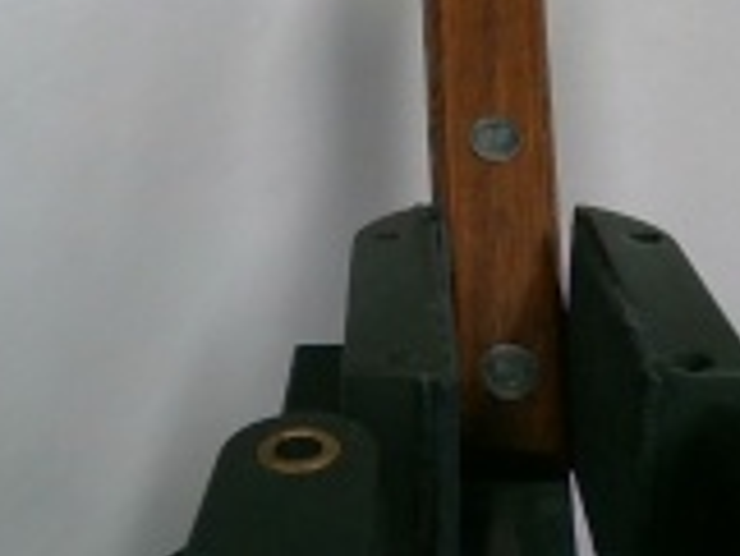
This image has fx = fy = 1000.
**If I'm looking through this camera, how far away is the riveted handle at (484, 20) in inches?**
The camera is 3.9 inches from the riveted handle at (484, 20).

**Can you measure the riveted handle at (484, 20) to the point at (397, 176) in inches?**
roughly 2.2 inches

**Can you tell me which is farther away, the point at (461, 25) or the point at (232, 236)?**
That would be the point at (232, 236).

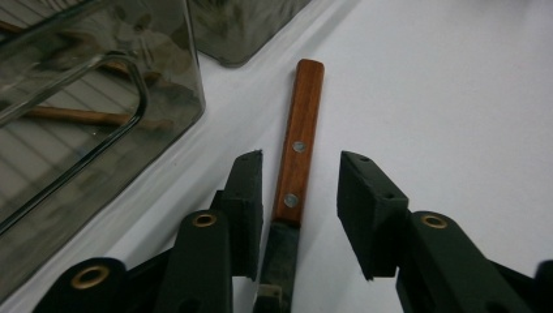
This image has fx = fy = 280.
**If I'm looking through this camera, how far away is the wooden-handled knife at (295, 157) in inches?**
The camera is 5.2 inches from the wooden-handled knife at (295, 157).

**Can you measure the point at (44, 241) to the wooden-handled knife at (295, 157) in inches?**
roughly 4.0 inches

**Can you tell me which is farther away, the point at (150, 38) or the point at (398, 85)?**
That would be the point at (398, 85).

